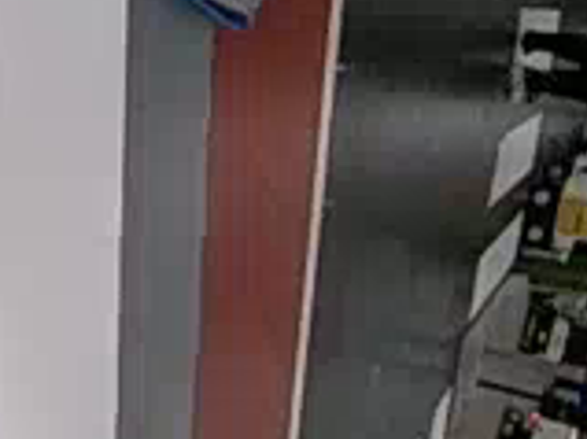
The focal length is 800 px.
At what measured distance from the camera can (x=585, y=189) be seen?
8.764 meters

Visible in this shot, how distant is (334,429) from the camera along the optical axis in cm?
391.9

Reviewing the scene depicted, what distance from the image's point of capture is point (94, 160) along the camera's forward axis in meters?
0.415

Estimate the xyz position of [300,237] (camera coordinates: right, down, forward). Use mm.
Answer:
(13, 70, 3041)

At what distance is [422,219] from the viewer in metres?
4.775

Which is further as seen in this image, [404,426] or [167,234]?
[404,426]

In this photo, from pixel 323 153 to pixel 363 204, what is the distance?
2.109 ft

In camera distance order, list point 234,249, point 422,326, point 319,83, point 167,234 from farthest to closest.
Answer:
point 422,326 → point 319,83 → point 234,249 → point 167,234

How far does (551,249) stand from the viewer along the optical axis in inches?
346.66

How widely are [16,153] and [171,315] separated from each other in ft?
6.193

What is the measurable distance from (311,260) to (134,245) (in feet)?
4.298

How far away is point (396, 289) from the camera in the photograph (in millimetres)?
4497

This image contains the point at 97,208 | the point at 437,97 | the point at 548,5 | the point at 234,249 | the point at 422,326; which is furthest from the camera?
the point at 548,5

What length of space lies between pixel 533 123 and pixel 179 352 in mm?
6259

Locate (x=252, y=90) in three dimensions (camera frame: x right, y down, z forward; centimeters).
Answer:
(-13.1, -38.6, 245.3)

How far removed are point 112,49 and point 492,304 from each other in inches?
293.95

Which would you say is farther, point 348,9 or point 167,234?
point 348,9

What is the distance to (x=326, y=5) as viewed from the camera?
9.422ft

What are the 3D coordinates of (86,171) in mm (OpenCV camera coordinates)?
(-108, -26, 410)

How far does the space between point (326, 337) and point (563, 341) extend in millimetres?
6107

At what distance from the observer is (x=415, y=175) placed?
14.524ft

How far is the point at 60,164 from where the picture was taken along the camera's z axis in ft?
1.278

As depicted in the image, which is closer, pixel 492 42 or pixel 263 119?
pixel 263 119
